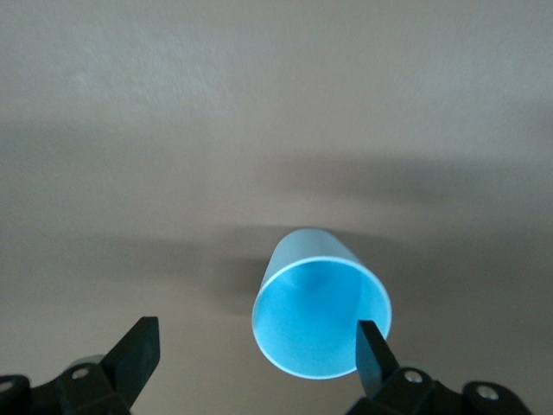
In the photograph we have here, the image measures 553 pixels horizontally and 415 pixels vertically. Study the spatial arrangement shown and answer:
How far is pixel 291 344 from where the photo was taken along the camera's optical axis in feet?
0.711

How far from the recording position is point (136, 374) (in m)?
0.129

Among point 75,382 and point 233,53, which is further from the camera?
point 233,53

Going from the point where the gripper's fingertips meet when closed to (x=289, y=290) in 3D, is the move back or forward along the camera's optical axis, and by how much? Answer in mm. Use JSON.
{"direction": "forward", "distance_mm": 106}

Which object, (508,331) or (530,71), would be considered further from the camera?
(508,331)

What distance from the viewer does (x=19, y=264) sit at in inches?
10.56

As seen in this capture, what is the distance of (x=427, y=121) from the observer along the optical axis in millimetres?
240

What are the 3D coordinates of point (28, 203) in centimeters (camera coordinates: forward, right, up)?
(25.5, -19.3, 0.6)

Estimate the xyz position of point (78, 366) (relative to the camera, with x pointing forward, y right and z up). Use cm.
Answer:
(11.0, -6.7, -5.1)

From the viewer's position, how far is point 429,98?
0.774 feet

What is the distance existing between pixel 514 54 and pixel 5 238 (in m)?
0.401

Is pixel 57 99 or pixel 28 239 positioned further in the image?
pixel 28 239

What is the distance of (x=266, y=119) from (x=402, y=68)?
0.330 ft

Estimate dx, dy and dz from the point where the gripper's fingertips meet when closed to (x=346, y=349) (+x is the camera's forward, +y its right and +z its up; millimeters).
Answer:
(46, 52, -25)

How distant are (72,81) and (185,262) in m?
0.153

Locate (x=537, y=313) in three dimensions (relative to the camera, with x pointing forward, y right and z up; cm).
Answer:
(28.2, 21.9, -8.7)

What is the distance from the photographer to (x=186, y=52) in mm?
227

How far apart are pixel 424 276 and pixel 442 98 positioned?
0.138m

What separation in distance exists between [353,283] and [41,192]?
0.244 meters

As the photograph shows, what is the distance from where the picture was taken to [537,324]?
284 millimetres

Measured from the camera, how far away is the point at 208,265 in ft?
0.883

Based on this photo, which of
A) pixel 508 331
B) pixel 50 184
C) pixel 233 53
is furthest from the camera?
pixel 508 331

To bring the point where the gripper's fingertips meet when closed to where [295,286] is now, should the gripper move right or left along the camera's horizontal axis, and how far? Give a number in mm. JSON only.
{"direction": "right", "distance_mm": 23}

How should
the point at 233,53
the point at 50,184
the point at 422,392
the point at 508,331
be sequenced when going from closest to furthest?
the point at 422,392, the point at 233,53, the point at 50,184, the point at 508,331

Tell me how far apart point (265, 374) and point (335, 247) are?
15.7cm

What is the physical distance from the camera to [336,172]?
0.250 metres

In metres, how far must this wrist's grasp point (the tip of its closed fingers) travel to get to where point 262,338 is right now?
0.035
